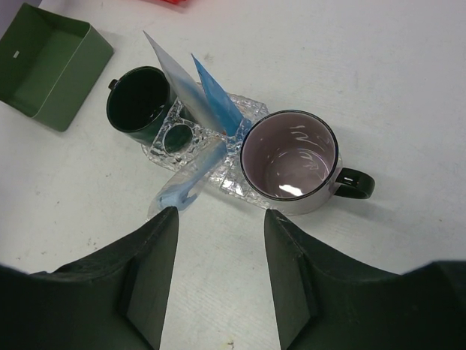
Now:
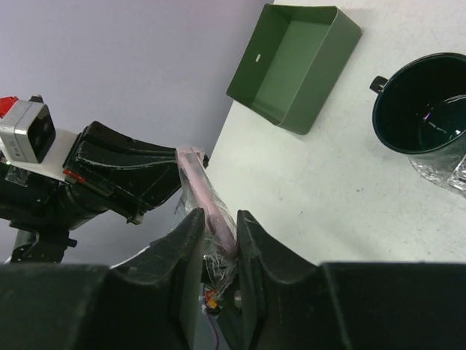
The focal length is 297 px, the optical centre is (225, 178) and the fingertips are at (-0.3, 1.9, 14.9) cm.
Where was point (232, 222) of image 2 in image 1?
out of view
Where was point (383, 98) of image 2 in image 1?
[114, 94]
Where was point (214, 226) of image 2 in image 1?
out of view
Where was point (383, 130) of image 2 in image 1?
[115, 118]
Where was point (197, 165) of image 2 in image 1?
out of view
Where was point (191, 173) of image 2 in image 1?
out of view
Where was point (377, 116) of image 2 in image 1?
[109, 106]
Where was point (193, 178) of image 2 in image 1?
out of view
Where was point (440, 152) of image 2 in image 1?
[146, 132]
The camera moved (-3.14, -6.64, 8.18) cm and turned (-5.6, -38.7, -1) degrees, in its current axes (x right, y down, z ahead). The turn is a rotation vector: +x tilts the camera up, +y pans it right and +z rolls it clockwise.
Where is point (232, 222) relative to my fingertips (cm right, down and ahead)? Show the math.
In image 1: out of view, so can't triangulate
Depth ≈ 16.9 cm
Right of the camera = (x - centre x) × depth / focal length = (232 - 225) × 16.9 / 297 = 0.4 cm
Down from the camera = (y - centre y) × depth / focal length = (222 - 178) × 16.9 / 297 = 2.5 cm
From the fingertips = (right, down, depth) - fingertips = (0.4, 2.5, 16.9) - (-0.3, 1.9, 14.9) = (0.7, 0.6, 2.0) cm
Between the fingers? no
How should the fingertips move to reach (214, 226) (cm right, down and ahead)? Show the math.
In image 1: out of view, so can't triangulate
Depth ≈ 16.1 cm
Right of the camera = (x - centre x) × depth / focal length = (214 - 225) × 16.1 / 297 = -0.6 cm
Down from the camera = (y - centre y) × depth / focal length = (226 - 178) × 16.1 / 297 = 2.6 cm
From the fingertips = (right, down, depth) - fingertips = (-0.6, 2.6, 16.1) - (-0.3, 1.9, 14.9) = (-0.3, 0.7, 1.2) cm
Between the fingers? maybe
